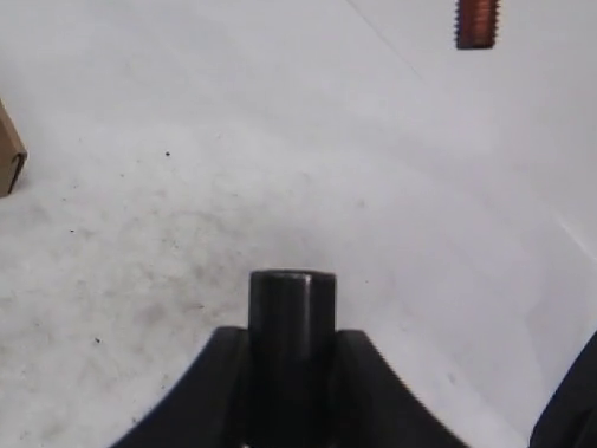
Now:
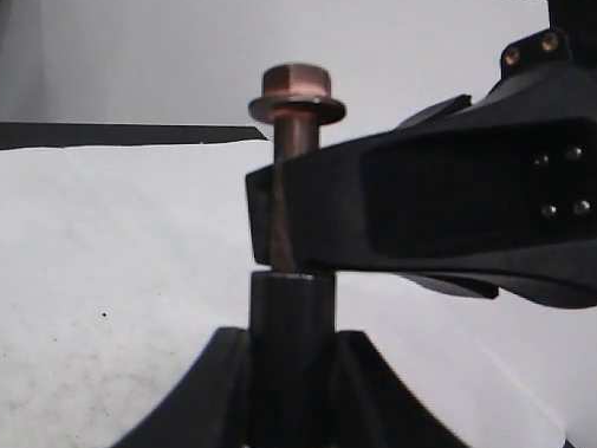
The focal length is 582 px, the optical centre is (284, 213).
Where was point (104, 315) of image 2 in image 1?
[167, 154]
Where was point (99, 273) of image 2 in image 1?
[159, 112]
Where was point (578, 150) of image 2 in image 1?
moved
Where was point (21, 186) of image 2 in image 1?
[73, 18]
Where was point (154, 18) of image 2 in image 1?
out of view
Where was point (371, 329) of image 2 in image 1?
[433, 181]
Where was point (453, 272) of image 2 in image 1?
moved
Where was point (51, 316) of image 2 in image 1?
[115, 152]
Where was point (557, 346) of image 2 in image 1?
out of view
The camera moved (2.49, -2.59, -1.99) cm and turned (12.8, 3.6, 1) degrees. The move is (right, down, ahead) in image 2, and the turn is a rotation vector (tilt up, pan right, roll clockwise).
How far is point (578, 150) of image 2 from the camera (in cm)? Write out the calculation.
In image 1: it moved, so can't triangulate
Estimated depth ≈ 12.6 cm
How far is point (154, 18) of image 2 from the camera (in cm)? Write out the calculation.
In image 1: out of view, so can't triangulate
Estimated depth ≈ 104.4 cm
